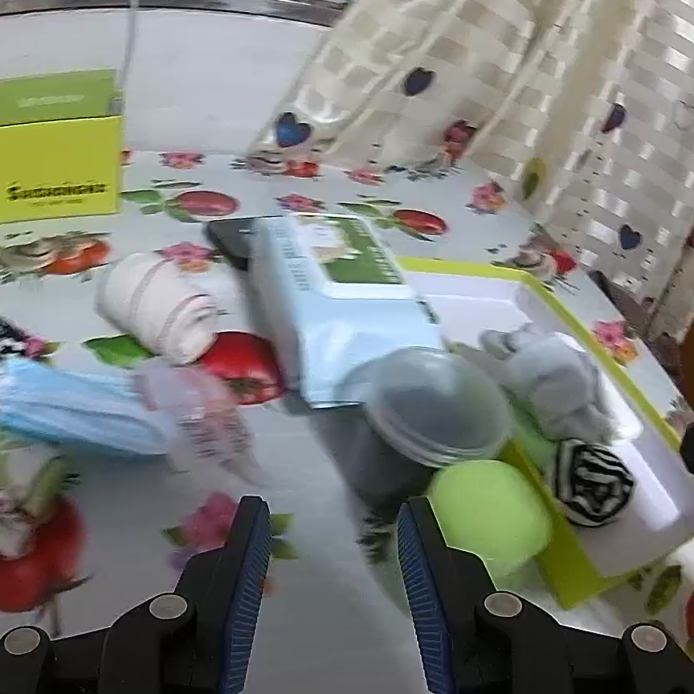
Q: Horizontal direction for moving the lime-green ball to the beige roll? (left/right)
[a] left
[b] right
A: a
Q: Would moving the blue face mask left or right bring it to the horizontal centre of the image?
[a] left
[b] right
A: b
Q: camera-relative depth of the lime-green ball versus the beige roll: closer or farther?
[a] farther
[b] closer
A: b
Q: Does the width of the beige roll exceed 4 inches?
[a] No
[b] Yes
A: a
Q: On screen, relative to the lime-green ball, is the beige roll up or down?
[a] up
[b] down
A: a
